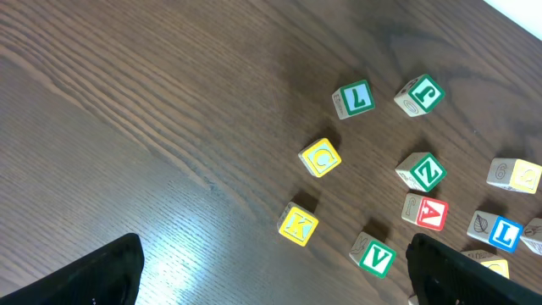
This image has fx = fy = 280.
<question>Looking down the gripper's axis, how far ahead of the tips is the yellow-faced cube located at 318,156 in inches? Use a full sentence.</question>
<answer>The approach-axis offset between the TCP and the yellow-faced cube located at 318,156 is 6.8 in.</answer>
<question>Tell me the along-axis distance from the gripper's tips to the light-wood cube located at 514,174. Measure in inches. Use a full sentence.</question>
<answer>Along the gripper's pointing direction, the light-wood cube located at 514,174 lies ahead of the fingertips by 6.9 in.</answer>
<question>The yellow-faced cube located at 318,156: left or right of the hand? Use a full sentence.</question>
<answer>To line up with the yellow-faced cube located at 318,156, the gripper must shift right.</answer>
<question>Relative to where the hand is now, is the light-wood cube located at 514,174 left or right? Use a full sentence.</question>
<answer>Horizontally, the light-wood cube located at 514,174 is offset from the gripper to the right.</answer>
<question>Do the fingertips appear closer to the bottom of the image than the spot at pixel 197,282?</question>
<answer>No.</answer>
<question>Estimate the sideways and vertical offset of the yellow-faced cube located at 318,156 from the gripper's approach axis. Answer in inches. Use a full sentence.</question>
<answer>In the tool frame, pointing the fingers straight at the yellow-faced cube located at 318,156 calls for a shift of 1.8 in to the right and 2.0 in down.</answer>
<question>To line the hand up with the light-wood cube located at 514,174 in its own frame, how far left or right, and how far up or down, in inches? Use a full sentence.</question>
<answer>To center the light-wood cube located at 514,174 on the tool axis, the gripper moves 9.9 in to the right and 2.9 in down.</answer>
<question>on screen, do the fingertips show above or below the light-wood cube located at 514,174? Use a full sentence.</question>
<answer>In the photo, the fingertips are below the light-wood cube located at 514,174.</answer>
